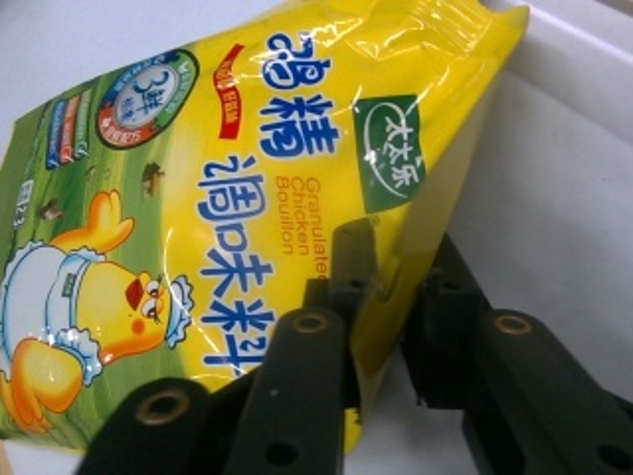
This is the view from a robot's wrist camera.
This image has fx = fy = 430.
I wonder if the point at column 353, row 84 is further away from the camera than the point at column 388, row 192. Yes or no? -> Yes.
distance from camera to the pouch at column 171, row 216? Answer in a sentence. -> The estimated depth of the pouch at column 171, row 216 from the camera is 5.0 inches.
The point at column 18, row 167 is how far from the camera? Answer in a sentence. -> As far as I can tell, the point at column 18, row 167 is 6.5 inches from the camera.
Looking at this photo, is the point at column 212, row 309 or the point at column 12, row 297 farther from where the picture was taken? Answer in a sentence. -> Of the point at column 212, row 309 and the point at column 12, row 297, the more remote from the camera is the point at column 12, row 297.
